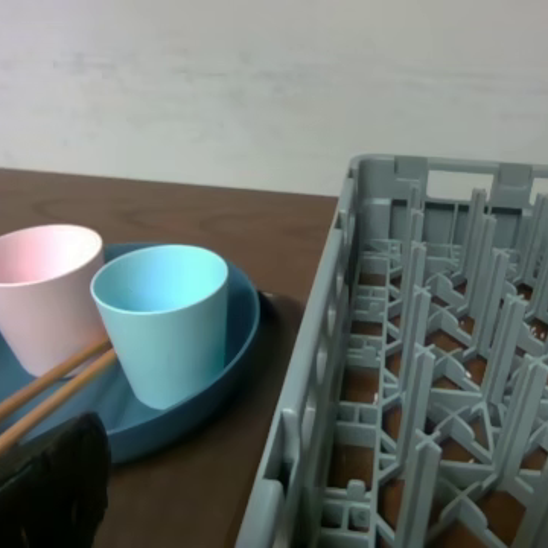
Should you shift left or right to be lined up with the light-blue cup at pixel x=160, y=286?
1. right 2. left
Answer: 2
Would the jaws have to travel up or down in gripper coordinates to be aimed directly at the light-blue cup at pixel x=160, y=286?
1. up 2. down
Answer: 2
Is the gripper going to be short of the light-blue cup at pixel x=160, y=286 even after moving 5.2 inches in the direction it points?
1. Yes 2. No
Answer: 1
